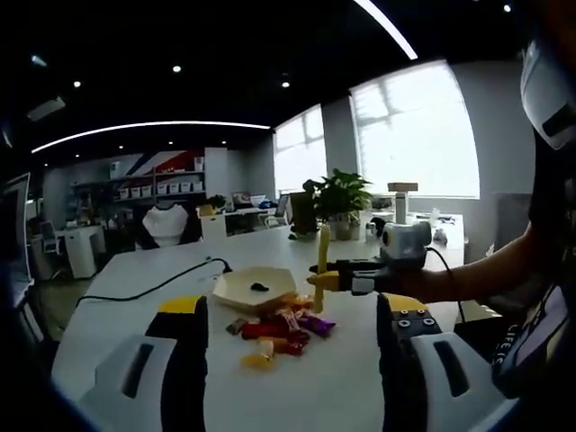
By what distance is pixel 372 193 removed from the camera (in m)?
2.508

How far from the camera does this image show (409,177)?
2.052 meters

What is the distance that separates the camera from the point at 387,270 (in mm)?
248

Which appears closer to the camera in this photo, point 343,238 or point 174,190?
point 343,238

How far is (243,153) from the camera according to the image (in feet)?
17.911

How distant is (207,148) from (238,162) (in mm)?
1044

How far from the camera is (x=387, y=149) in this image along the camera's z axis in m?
2.229

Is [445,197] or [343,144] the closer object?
[445,197]

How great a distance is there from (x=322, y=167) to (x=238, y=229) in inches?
85.12

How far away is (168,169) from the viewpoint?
4.116 m

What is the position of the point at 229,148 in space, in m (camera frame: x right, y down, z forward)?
(-1.868, -1.882, 5.045)

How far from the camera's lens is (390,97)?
78.48 inches

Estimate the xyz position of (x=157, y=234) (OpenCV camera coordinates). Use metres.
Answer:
(-0.825, 0.125, 0.923)

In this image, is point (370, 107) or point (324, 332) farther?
point (370, 107)

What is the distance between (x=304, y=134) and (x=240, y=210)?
6.250 feet

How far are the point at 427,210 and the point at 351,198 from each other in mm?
1669

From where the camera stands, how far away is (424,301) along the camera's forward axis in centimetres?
22.4

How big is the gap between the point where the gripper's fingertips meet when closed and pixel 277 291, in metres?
0.345

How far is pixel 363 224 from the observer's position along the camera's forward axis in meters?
1.267

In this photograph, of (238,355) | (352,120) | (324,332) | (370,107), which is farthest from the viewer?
(352,120)

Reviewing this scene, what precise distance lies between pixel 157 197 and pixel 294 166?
346.1 cm

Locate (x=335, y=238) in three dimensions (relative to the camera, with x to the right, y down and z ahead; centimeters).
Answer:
(20.7, 12.0, 91.5)

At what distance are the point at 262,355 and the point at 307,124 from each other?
12.296 feet

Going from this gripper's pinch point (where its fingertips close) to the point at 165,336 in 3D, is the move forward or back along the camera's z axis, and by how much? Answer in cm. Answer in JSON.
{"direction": "back", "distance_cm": 6.6}

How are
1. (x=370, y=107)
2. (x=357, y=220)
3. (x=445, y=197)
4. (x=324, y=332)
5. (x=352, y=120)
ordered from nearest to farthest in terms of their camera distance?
(x=324, y=332)
(x=357, y=220)
(x=445, y=197)
(x=370, y=107)
(x=352, y=120)

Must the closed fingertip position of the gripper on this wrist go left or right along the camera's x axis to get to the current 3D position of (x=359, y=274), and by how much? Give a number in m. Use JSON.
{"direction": "right", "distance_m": 0.096}

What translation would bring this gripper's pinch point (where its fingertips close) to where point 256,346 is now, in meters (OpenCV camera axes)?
(-0.053, 0.153, 0.109)
